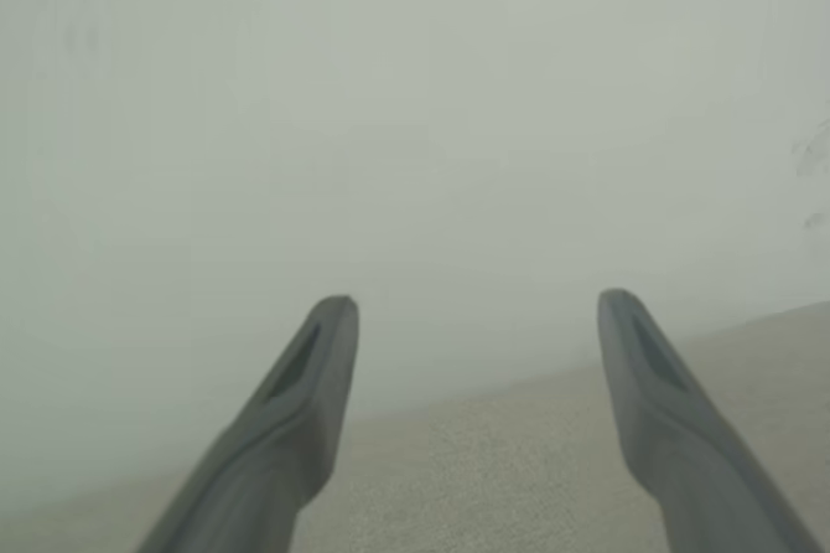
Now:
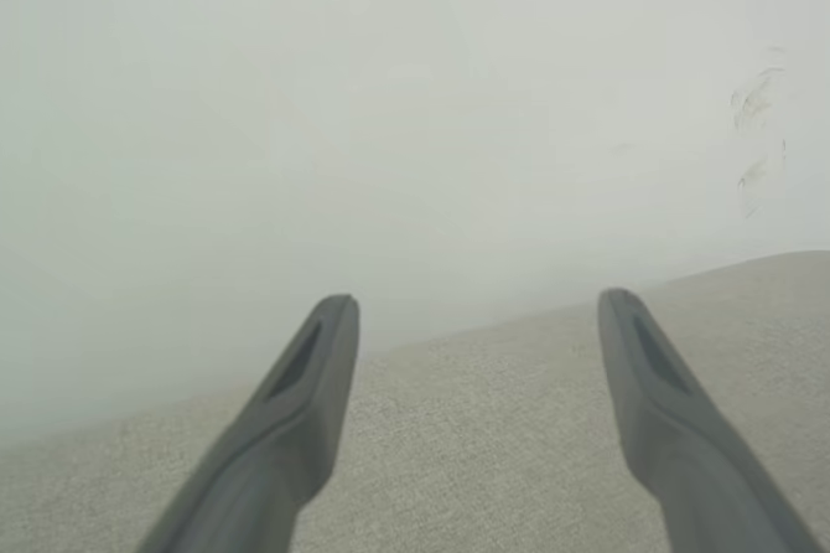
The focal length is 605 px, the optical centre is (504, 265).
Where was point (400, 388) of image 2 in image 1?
[492, 425]
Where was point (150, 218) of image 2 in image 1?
[276, 278]
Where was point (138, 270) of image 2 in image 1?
[265, 322]
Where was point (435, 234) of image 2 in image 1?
[515, 286]
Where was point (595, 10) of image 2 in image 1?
[657, 79]
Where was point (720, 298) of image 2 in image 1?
[782, 343]
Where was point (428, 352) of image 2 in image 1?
[513, 394]
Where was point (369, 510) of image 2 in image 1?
[473, 526]
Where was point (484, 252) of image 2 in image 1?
[560, 300]
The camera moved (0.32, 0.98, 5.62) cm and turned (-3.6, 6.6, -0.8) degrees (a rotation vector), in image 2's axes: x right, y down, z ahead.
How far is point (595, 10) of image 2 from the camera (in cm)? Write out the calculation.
In image 1: (657, 79)
Lens distortion: small
With the camera's turn undone = (657, 79) rotated by (3.6, -6.6, 0.8) degrees = (590, 43)
Parallax in y = 43 - 10 = 33 px
Pixels from centre = 43 - 265 = -222 px
Depth = (focal length × move down - pixels from centre × move ahead) / parallax = (605 × 0.98 - (-222) × 5.62) / 33 = (592.9 - (-1247.64)) / 33 = 1840.54 / 33 = 55.8 cm
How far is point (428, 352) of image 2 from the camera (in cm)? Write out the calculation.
In image 1: (513, 394)
Lens distortion: small
With the camera's turn undone = (513, 394) rotated by (3.6, -6.6, 0.8) degrees = (442, 355)
Parallax in x = 442 - 428 = 14 px
Pixels from centre = 442 - 504 = -62 px
Depth = (focal length × move right - pixels from centre × move ahead) / parallax = (605 × 0.32 - (-62) × 5.62) / 14 = (193.6 - (-348.44)) / 14 = 542.04 / 14 = 38.7 cm
